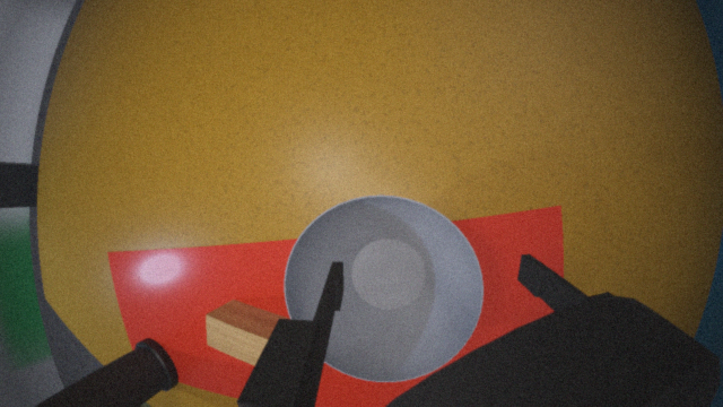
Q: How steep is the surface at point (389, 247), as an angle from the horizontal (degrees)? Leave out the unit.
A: 0
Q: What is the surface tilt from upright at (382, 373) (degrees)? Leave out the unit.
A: 16
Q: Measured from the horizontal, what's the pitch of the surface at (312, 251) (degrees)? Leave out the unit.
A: 62
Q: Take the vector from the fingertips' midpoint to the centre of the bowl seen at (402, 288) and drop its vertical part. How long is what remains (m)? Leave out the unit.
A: 0.048
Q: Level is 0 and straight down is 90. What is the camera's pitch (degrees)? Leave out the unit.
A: 80
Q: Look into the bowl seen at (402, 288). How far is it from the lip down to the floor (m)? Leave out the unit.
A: 0.063
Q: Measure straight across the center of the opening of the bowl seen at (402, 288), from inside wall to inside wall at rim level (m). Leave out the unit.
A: 0.142
